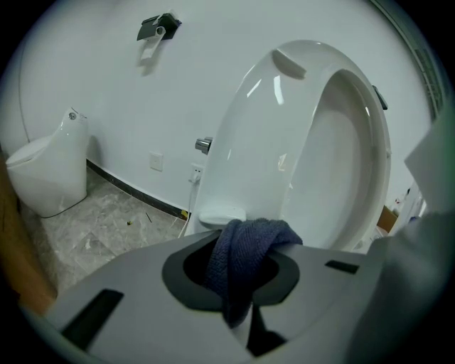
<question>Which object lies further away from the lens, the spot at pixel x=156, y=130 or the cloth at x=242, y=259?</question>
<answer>The spot at pixel x=156, y=130.</answer>
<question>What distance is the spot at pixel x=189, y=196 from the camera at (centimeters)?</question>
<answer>Roughly 57.0 cm.</answer>
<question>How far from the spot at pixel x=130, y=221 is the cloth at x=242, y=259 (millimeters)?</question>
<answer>Roughly 756 mm.</answer>
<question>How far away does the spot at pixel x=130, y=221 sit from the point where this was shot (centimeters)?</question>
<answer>Roughly 49.4 cm.</answer>
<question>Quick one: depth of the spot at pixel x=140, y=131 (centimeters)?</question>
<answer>Roughly 45.2 cm.</answer>
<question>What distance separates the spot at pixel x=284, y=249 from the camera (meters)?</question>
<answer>Roughly 0.067 m.</answer>
